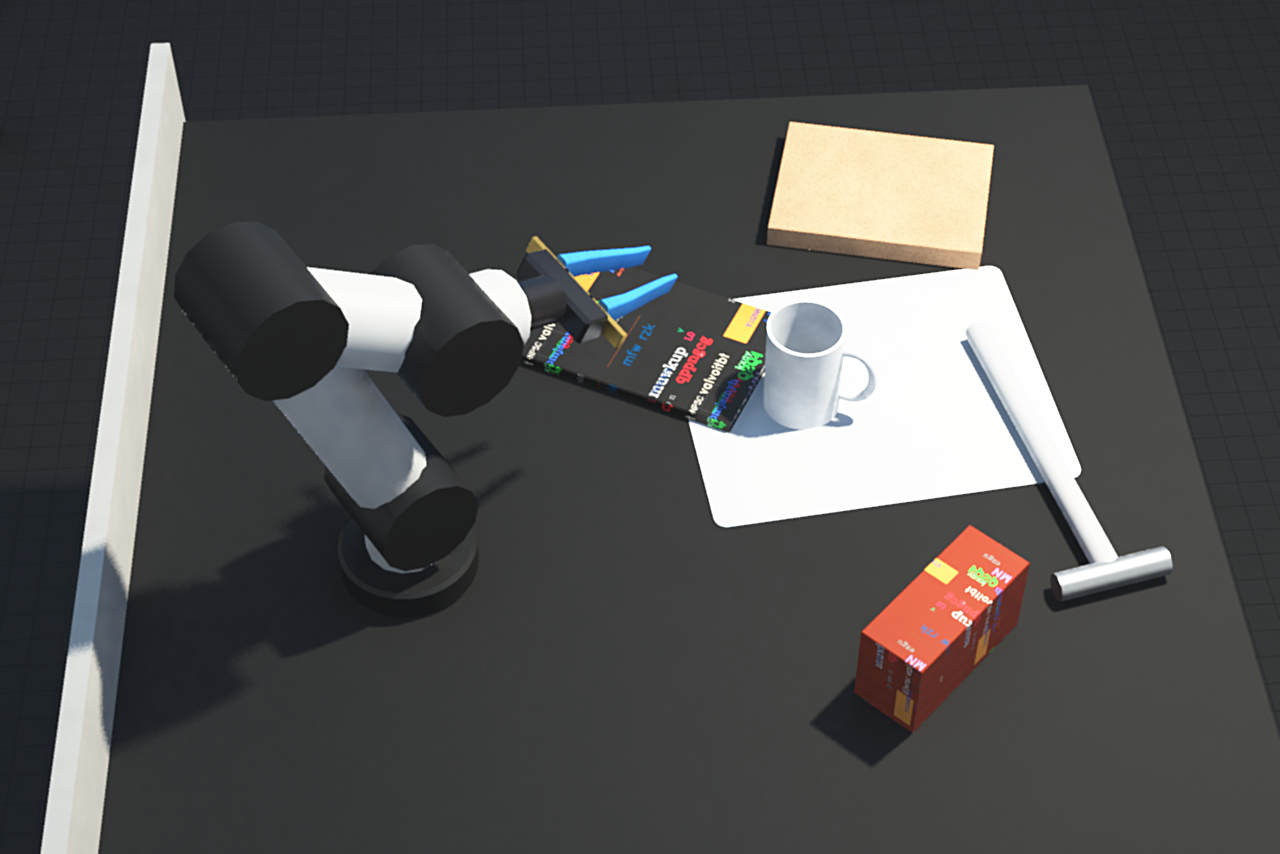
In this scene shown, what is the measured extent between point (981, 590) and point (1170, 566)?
0.22m

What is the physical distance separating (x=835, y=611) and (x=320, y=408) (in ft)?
1.75

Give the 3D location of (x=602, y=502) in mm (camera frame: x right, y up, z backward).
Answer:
(-36, -72, -2153)

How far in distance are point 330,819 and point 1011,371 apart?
0.81 m

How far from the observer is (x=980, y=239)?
92.58 inches

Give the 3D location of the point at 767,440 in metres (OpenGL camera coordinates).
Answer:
(0.125, -0.013, -2.202)

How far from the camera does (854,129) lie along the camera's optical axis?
2.47 metres

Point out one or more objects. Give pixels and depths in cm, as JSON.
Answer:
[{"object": "book", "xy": [665, 350], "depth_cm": 226.7}, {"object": "mug", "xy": [809, 365], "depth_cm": 214.2}]

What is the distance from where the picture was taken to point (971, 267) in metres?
2.36

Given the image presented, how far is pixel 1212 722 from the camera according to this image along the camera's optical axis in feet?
6.50

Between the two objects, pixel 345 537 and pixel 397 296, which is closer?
pixel 397 296

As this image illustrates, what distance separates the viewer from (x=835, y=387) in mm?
2187

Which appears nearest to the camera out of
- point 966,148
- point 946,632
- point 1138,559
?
point 946,632

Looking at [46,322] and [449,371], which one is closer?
[449,371]

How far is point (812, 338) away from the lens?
221.8 cm

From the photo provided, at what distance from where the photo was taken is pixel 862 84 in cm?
398.4

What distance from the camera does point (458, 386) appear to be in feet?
5.96

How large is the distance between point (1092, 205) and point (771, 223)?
356mm
